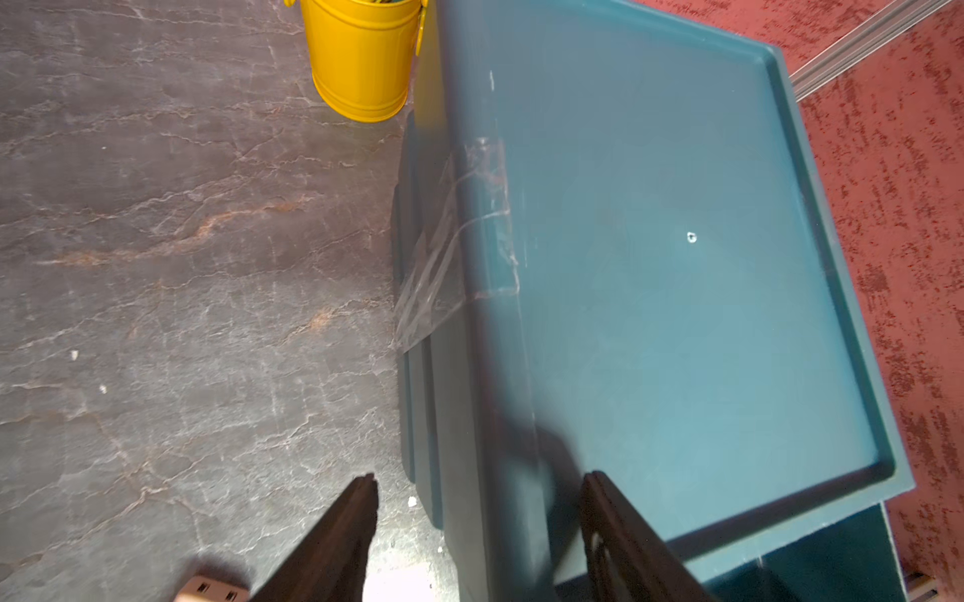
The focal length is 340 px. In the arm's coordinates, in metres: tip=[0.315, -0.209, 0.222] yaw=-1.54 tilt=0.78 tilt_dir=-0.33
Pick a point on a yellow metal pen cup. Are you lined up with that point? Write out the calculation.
Yellow metal pen cup: pixel (360, 57)
Going straight down, the gripper lands at: (478, 490)
Offset right in the image ≈ -0.051 m
Offset up in the image ≈ 0.270 m
Image right, in the arm's axes = (cos(yaw), sin(yaw)) = (cos(-1.54), sin(-1.54)) = (0.031, -1.000)
Image up, in the arm's axes = (-sin(yaw), cos(yaw)) = (1.000, 0.031)
Move = offset right × image right + offset up × image up = -0.051 × (0.031, -1.000) + 0.270 × (1.000, 0.031) = (0.268, 0.059) m
Goal = tip + move = (0.315, -0.209) + (0.268, 0.059) = (0.583, -0.150) m
Length of the move = √(0.268² + 0.059²) = 0.274 m
Lined up (within 0.02 m)? 0.274 ≥ 0.02, so no
